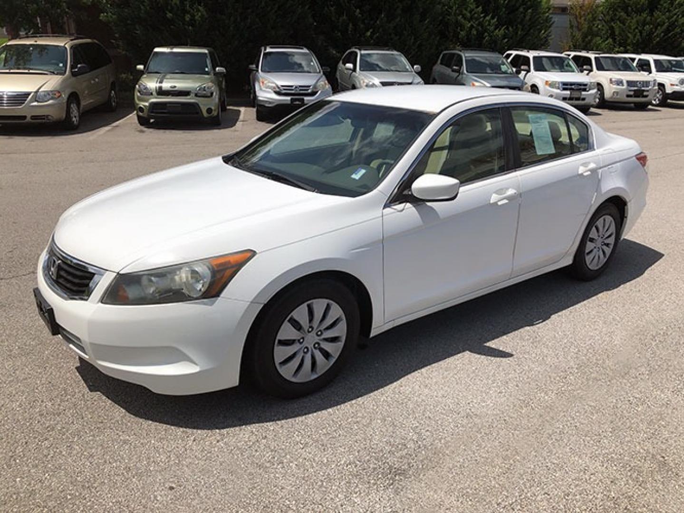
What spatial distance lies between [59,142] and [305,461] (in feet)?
34.9

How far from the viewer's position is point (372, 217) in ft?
11.7

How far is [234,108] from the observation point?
1788 cm

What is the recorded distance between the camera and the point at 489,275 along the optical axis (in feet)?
13.9

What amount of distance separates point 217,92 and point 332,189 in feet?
35.8

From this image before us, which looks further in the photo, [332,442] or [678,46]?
[678,46]

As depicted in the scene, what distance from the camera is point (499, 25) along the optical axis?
2364 cm

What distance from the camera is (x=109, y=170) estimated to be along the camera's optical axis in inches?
373

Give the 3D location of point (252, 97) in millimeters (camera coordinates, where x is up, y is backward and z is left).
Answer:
(4597, -18172, 2597)

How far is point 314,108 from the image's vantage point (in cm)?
484

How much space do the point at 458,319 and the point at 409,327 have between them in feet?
1.32

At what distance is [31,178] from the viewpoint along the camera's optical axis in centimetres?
872

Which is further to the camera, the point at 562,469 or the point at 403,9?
the point at 403,9

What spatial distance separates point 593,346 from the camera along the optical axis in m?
4.17

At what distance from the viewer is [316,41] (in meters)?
20.7

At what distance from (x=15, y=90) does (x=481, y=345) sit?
36.3ft

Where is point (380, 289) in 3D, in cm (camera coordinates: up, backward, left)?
(-19, -362, -22)

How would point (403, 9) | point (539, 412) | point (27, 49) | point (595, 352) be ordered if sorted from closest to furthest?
point (539, 412) → point (595, 352) → point (27, 49) → point (403, 9)

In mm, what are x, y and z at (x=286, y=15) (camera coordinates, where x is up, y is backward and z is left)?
(7427, -19391, 1716)

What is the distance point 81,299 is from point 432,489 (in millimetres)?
1931

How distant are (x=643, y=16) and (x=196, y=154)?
24255mm

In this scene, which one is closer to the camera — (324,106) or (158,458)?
(158,458)

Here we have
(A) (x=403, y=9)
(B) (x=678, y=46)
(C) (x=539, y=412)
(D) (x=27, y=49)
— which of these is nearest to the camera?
(C) (x=539, y=412)
